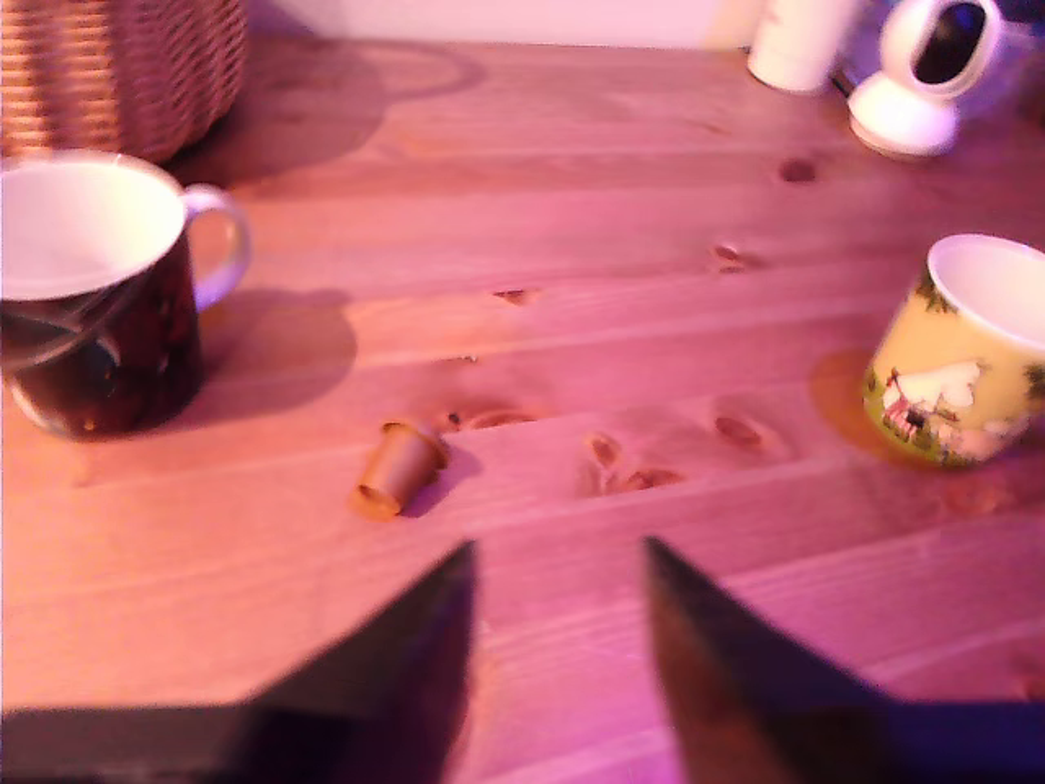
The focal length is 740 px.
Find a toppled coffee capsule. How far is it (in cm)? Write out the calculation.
Location: (400, 466)
Opposite edges: (380, 520), (422, 428)
Span in pixels = √((422 − 380)² + (520 − 428)²) = 101 px
Physical span ≈ 4.0 cm
Depth = focal length × physical span / span in pixels = 740 × 4.0 / 101 = 29.3 cm
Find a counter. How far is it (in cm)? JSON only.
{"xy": [652, 311], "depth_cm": 39.2}
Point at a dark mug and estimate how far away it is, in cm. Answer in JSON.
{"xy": [100, 294], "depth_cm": 23.9}
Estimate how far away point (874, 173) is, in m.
0.536
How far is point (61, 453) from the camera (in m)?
0.281
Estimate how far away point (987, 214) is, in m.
0.517
